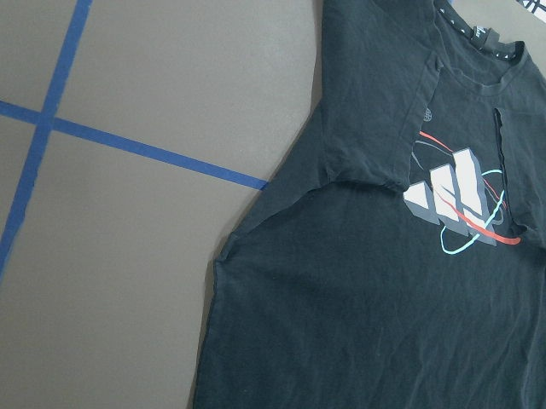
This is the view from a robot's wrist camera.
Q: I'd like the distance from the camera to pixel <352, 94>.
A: 42.2 centimetres
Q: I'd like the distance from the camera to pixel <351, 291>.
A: 38.7 centimetres
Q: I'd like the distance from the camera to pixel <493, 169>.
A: 52.0 centimetres
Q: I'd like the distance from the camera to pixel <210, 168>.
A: 34.2 centimetres
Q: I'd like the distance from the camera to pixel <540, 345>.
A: 51.8 centimetres
